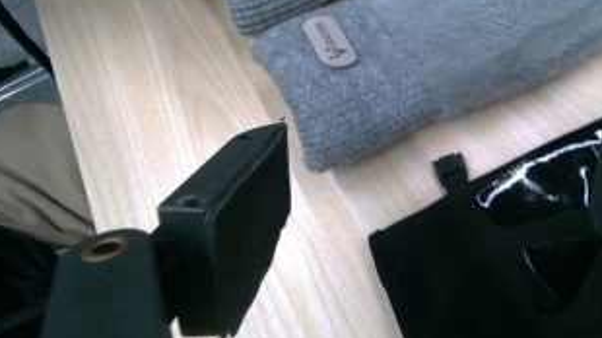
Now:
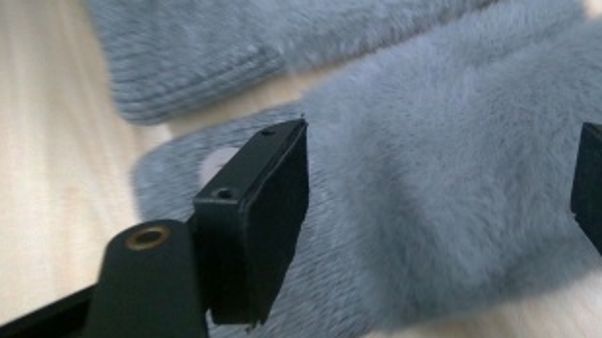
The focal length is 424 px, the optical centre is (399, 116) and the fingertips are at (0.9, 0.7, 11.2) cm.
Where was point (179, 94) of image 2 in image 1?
[275, 4]
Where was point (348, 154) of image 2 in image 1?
[398, 6]
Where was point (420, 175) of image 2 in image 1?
[447, 2]
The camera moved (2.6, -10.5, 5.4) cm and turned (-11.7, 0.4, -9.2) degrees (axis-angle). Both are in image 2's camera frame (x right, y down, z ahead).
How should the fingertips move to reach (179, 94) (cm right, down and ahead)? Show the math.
Same point in image 1: (275, 4)
Lens distortion: small
Corrected for the turn = (275, 4) rotated by (11.7, -0.4, 9.2) degrees = (290, -116)
Parallax in y = -116 - 94 = -210 px
Pixels from centre = -116 - 116 = -232 px
Depth = (focal length × move down - pixels from centre × move ahead) / parallax = (424 × (-10.5) - (-232) × 5.4) / (-210) = (-4452 - (-1252.8)) / (-210) = -3199.2 / (-210) = 15.2 cm
Right of the camera = (x - centre x) × depth / focal length = (179 - 399) × 15.2 / 424 = -7.9 cm
Down from the camera = (y - centre y) × depth / focal length = (94 - 116) × 15.2 / 424 = -0.8 cm
From the fingertips = (right, down, depth) - fingertips = (-7.9, -0.8, 15.2) - (0.9, 0.7, 11.2) = (-8.8, -1.5, 4.0) cm
Between the fingers? no
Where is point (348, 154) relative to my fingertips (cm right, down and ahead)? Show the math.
Same point in image 1: (398, 6)
Lens distortion: small
Corrected for the turn = (398, 6) rotated by (11.7, -0.4, 9.2) degrees = (421, -91)
Parallax in y = -91 - 154 = -245 px
Pixels from centre = -91 - 116 = -207 px
Depth = (focal length × move down - pixels from centre × move ahead) / parallax = (424 × (-10.5) - (-207) × 5.4) / (-245) = (-4452 - (-1117.8)) / (-245) = -3334.2 / (-245) = 13.6 cm
Right of the camera = (x - centre x) × depth / focal length = (348 - 399) × 13.6 / 424 = -1.6 cm
Down from the camera = (y - centre y) × depth / focal length = (154 - 116) × 13.6 / 424 = 1.2 cm
From the fingertips = (right, down, depth) - fingertips = (-1.6, 1.2, 13.6) - (0.9, 0.7, 11.2) = (-2.5, 0.5, 2.4) cm
Between the fingers? no
